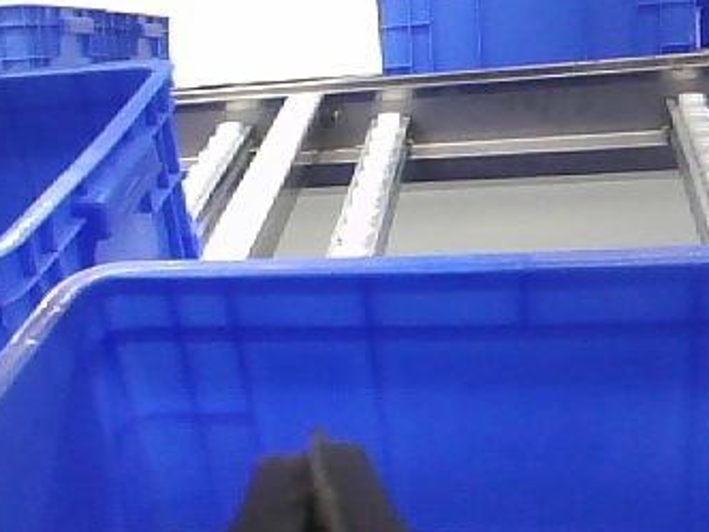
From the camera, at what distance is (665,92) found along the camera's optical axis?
1.09 m

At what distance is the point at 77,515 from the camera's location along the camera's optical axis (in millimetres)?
475

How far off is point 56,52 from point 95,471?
1.25 meters

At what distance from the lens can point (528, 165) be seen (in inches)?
43.98

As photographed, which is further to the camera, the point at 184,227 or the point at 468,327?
the point at 184,227

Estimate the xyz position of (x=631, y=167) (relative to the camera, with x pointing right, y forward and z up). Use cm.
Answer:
(28.3, 110.1, 10.1)

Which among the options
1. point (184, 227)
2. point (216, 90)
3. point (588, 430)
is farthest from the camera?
point (216, 90)

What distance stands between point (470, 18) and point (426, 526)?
3.462ft

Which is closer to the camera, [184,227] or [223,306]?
[223,306]

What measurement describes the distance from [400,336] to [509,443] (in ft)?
0.25

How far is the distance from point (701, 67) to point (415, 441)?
28.17 inches

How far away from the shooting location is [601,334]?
1.533 ft

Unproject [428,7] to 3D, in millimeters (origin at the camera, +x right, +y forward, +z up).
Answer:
(102, 1468, 360)

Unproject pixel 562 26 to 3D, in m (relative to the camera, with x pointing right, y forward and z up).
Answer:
(0.284, 1.455, 0.327)

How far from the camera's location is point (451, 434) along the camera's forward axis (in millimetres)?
504

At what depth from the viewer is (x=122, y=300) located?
1.616ft

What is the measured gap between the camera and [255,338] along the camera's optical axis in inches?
19.38

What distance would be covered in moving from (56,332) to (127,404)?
0.227 ft

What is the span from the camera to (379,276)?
467 millimetres

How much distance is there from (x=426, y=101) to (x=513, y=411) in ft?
2.25

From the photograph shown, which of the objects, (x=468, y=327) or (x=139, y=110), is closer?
(x=468, y=327)

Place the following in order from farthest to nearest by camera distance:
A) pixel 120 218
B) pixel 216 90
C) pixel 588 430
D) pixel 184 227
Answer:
pixel 216 90 → pixel 184 227 → pixel 120 218 → pixel 588 430

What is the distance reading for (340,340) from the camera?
48.6 cm
